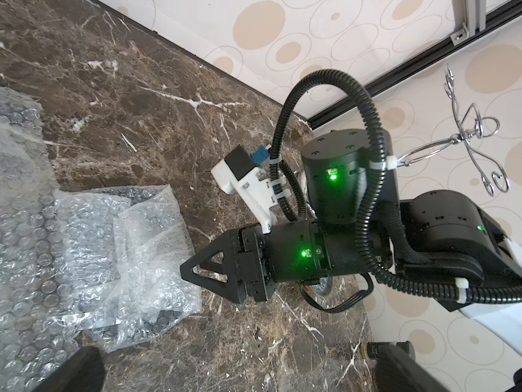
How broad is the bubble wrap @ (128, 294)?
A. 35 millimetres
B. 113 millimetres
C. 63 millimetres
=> B
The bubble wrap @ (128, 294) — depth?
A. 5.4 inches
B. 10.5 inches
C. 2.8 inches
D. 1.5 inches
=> B
